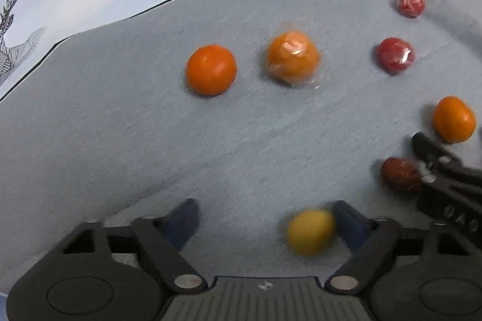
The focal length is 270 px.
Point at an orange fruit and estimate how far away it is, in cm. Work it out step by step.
Position in the image: (211, 69)
Endpoints: (186, 78), (235, 62)
Size in pixels = √((235 − 186)² + (78 − 62)²) = 52 px
Physical size ≈ 3.7 cm
Depth = focal length × physical size ÷ size in pixels = 270 × 3.7 ÷ 52 = 19.2 cm
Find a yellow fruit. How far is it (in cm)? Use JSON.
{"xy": [312, 229], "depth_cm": 13.6}
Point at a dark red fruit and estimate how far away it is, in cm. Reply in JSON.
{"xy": [395, 53], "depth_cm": 19.6}
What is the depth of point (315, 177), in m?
0.163
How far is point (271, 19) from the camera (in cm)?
22.8
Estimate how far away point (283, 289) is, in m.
0.058
